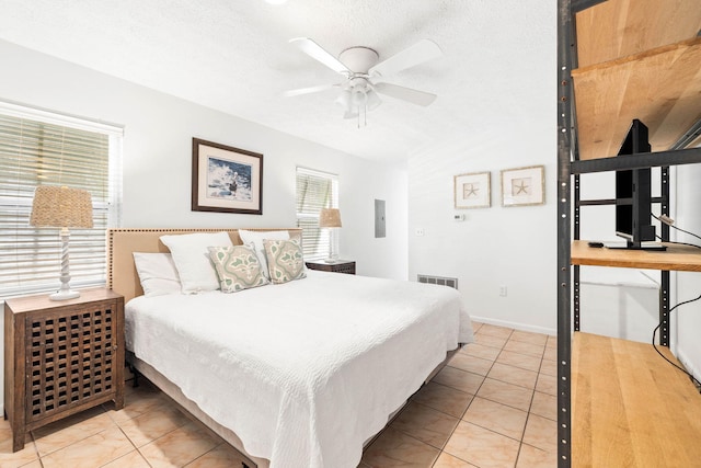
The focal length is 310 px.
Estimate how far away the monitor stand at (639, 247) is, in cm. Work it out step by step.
Edges: (603, 244), (666, 247)
Real size ~ 22.5 cm
Apparent size = sqrt((666 - 603)**2 + (247 - 244)**2) = 63 px
Distance = focal length * real size / apparent size = 310 * 22.5 / 63 = 110.7 cm
